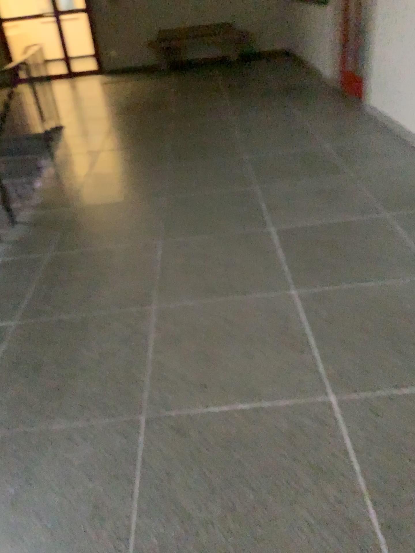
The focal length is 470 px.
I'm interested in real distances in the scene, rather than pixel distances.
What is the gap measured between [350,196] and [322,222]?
42cm

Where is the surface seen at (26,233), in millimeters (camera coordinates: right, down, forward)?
(-1226, -253, 3164)

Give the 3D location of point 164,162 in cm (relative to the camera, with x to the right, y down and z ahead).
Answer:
(-37, -95, 409)

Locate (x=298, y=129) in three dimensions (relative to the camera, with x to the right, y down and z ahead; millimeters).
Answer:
(881, -1353, 4473)

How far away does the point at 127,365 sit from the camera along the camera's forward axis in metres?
1.95

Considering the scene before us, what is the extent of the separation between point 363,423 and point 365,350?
37 cm

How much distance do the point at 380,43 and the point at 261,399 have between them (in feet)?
13.2

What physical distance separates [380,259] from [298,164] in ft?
4.95

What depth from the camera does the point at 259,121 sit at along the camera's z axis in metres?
4.84

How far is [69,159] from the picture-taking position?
14.2 ft

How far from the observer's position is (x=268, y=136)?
4395 millimetres

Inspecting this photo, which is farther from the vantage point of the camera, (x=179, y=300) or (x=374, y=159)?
(x=374, y=159)

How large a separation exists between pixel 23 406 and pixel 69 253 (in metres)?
1.23

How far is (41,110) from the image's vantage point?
4.34m

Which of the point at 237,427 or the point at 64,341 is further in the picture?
the point at 64,341

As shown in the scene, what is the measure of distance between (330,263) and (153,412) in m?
1.24

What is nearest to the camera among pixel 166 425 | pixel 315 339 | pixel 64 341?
pixel 166 425

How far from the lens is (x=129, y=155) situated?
4.32 meters

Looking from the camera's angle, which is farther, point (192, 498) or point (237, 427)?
point (237, 427)

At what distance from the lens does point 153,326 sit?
2.15 metres

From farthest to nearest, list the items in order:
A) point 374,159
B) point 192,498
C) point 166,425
point 374,159
point 166,425
point 192,498

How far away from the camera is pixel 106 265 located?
2.67m

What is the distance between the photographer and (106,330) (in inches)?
85.1
